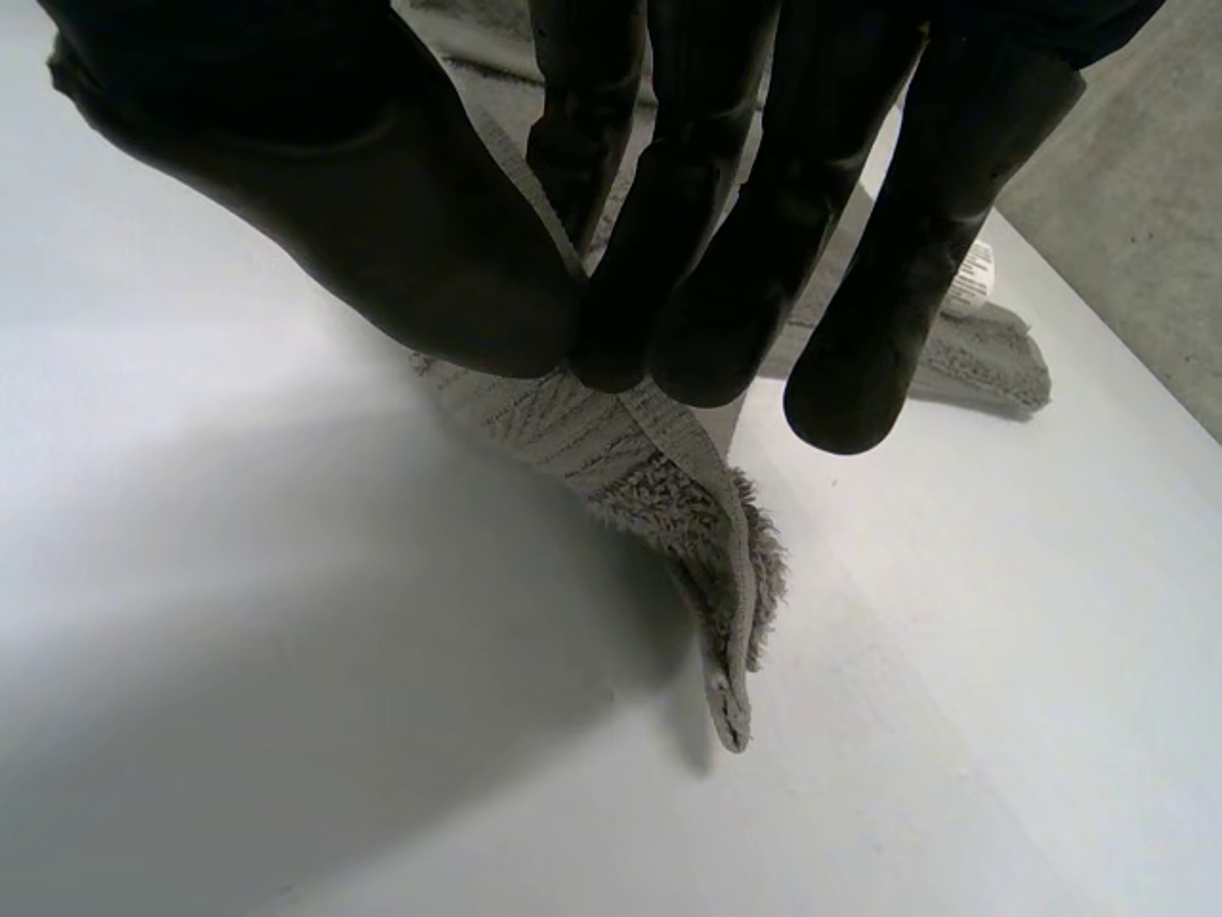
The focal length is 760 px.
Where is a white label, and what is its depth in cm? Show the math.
Position in the image: (969, 295)
Edges: (960, 312), (991, 248)
Apparent size = √((991 − 960)² + (312 − 248)²) = 71 px
True size ≈ 3.2 cm
Distance from the camera = focal length × true size ÷ apparent size = 760 × 3.2 ÷ 71 = 34.3 cm
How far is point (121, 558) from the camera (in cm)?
12.6
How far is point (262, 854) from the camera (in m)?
0.111
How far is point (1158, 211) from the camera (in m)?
0.594
